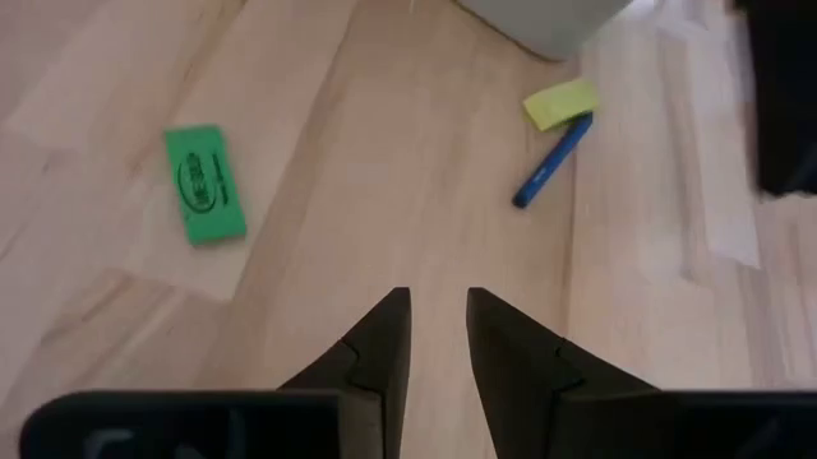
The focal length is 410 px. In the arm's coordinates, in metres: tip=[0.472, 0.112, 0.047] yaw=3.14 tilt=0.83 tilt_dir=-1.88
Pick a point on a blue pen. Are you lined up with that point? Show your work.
Blue pen: at (526, 193)
Going straight down, the gripper lands at: (387, 338)
Gap right in the image ≈ 0.066 m
Gap up in the image ≈ 0.072 m
Image right, in the arm's axes = (cos(yaw), sin(yaw)) = (cos(3.14), sin(3.14)) = (-1.000, 0.002)
Image up, in the arm's axes = (-sin(yaw), cos(yaw)) = (-0.002, -1.000)
Move = gap right × image right + gap up × image up = 0.066 × (-1.000, 0.002) + 0.072 × (-0.002, -1.000) = (-0.066, -0.072) m
Goal = tip + move = (0.472, 0.112) + (-0.066, -0.072) = (0.406, 0.040) m
Length of the move = √((-0.066)² + (-0.072)²) = 0.098 m
Lined up (within 0.02 m)? 0.098 ≥ 0.02, so no
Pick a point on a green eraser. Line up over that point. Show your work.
Green eraser: at (197, 152)
Going straight down, the gripper lands at: (387, 338)
Gap right in the image ≈ -0.078 m
Gap up in the image ≈ 0.064 m
Image right, in the arm's axes = (cos(yaw), sin(yaw)) = (cos(3.14), sin(3.14)) = (-1.000, 0.002)
Image up, in the arm's axes = (-sin(yaw), cos(yaw)) = (-0.002, -1.000)
Move = gap right × image right + gap up × image up = -0.078 × (-1.000, 0.002) + 0.064 × (-0.002, -1.000) = (0.078, -0.064) m
Goal = tip + move = (0.472, 0.112) + (0.078, -0.064) = (0.550, 0.048) m
Length of the move = √(0.078² + (-0.064)²) = 0.101 m
Lined up before moving (within 0.02 m)? 0.101 ≥ 0.02, so no
